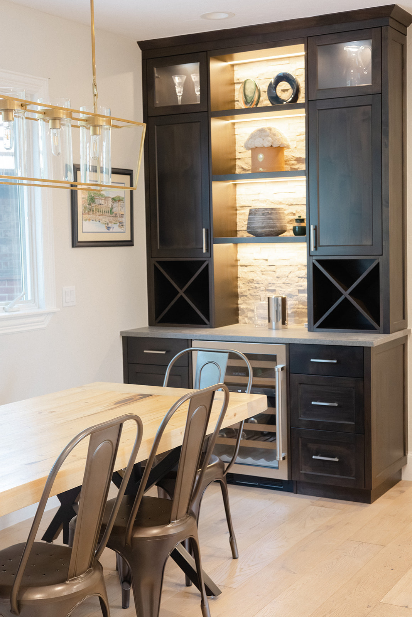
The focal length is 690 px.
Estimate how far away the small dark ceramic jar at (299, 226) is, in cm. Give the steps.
Endpoints: (300, 216), (300, 235)
Actual span ≈ 11.9 cm
Apparent span = 235 - 216 = 19 px
Depth = focal length * actual span / apparent span = 690 * 11.9 / 19 = 432.2 cm
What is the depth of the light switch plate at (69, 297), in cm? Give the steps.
Endpoints: (68, 286), (69, 306)
Actual span ≈ 11.5 cm
Apparent span = sqrt((69 - 68)^2 + (306 - 286)^2) = 20 px
Depth = focal length * actual span / apparent span = 690 * 11.5 / 20 = 396.8 cm
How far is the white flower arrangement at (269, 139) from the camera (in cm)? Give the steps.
Endpoints: (244, 144), (289, 142)
Actual span ≈ 27.9 cm
Apparent span = sqrt((289 - 244)^2 + (144 - 142)^2) = 45 px
Depth = focal length * actual span / apparent span = 690 * 27.9 / 45 = 427.8 cm
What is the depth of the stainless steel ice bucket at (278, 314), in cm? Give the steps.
Endpoints: (277, 296), (277, 329)
Actual span ≈ 20.5 cm
Apparent span = 329 - 296 = 33 px
Depth = focal length * actual span / apparent span = 690 * 20.5 / 33 = 428.6 cm
